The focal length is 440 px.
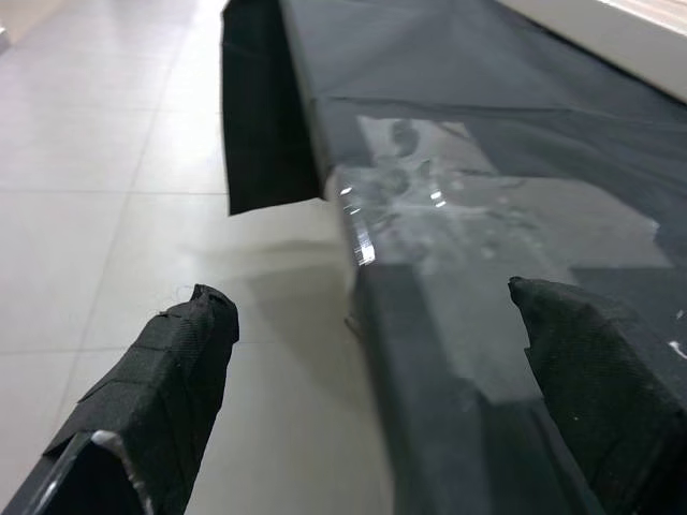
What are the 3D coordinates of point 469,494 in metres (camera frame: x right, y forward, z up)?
(0.030, 0.102, -0.055)

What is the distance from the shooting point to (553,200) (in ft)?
0.655

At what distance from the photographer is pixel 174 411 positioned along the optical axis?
0.070m

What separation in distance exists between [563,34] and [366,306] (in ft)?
1.144

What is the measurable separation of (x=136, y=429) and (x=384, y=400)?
78 millimetres

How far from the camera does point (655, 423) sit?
6.1 cm

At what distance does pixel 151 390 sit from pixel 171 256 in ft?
3.117

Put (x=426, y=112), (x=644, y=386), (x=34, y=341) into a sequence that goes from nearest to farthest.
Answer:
(x=644, y=386) < (x=426, y=112) < (x=34, y=341)

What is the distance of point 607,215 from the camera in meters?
0.196

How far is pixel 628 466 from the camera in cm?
6.6

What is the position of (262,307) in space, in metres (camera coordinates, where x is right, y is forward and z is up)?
(-0.163, 0.872, -0.089)

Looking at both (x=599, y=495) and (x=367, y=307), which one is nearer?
(x=599, y=495)

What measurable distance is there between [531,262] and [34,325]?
0.911 m

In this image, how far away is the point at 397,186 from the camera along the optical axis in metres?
0.191

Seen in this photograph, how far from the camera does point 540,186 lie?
20.8 centimetres

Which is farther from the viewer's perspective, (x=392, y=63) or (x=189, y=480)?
(x=392, y=63)

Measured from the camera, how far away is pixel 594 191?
211 mm

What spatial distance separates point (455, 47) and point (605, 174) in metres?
0.173

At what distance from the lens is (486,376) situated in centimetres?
12.6

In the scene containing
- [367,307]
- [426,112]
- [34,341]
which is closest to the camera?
[367,307]

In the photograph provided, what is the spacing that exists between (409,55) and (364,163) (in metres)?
0.157

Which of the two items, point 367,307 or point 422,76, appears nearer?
point 367,307

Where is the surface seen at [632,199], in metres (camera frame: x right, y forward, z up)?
(0.142, 0.209, 0.032)
